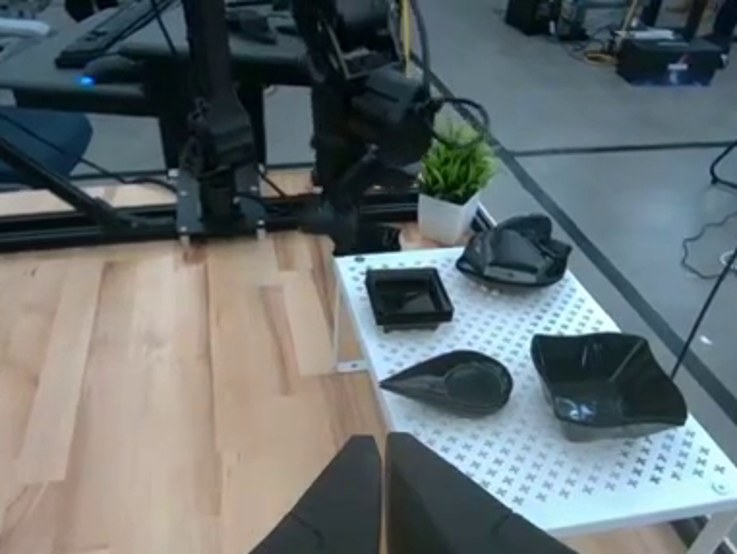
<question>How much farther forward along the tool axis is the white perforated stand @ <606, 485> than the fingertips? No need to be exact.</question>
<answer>Something like 254 millimetres.</answer>
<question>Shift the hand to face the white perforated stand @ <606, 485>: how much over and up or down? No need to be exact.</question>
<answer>172 millimetres to the right and 168 millimetres down.</answer>
